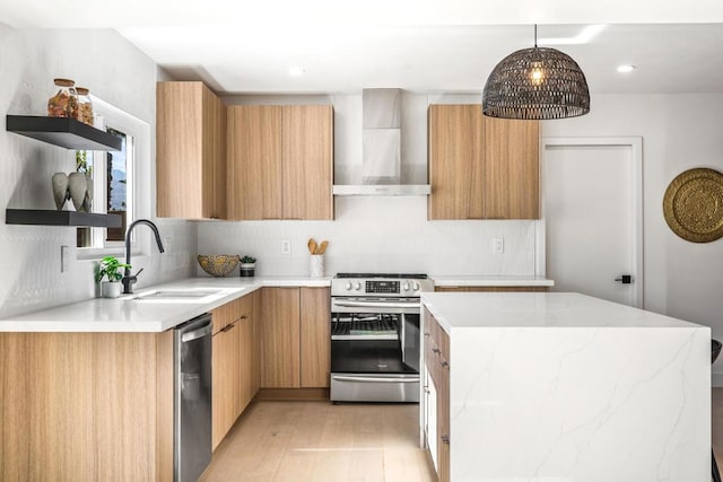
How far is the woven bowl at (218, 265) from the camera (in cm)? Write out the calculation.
Edges: (198, 262), (239, 262)
Real span ≈ 32.3 cm
Span in pixels = 239 − 198 = 41 px
Focal length ≈ 590 px
Distance = focal length × real span / span in pixels = 590 × 32.3 / 41 = 464.8 cm
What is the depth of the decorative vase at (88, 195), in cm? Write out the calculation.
Edges: (89, 174), (87, 211)
Real span ≈ 17.0 cm
Span in pixels = √((89 − 87)² + (211 − 174)²) = 37 px
Distance = focal length × real span / span in pixels = 590 × 17.0 / 37 = 271.1 cm
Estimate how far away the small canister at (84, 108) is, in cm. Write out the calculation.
Edges: (83, 87), (87, 124)
Real span ≈ 16.0 cm
Span in pixels = √((87 − 83)² + (124 − 87)²) = 37 px
Distance = focal length × real span / span in pixels = 590 × 16.0 / 37 = 255.1 cm
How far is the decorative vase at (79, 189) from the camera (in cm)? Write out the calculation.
Edges: (78, 172), (78, 211)
Real span ≈ 17.0 cm
Span in pixels = 211 − 172 = 39 px
Distance = focal length × real span / span in pixels = 590 × 17.0 / 39 = 257.2 cm
